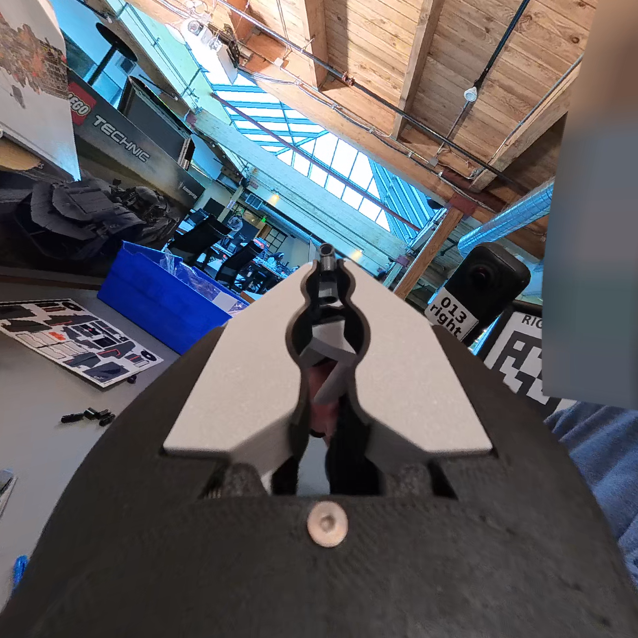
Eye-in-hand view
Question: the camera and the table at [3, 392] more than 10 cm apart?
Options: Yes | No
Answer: Yes

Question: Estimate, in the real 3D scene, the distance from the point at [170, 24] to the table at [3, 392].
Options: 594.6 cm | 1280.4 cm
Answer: 594.6 cm

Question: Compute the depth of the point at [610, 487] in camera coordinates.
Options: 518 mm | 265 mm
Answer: 265 mm

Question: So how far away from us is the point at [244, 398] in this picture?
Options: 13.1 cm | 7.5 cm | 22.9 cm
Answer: 7.5 cm

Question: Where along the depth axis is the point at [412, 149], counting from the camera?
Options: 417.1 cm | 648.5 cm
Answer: 417.1 cm

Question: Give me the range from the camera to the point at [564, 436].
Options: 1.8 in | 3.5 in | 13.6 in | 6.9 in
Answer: 13.6 in

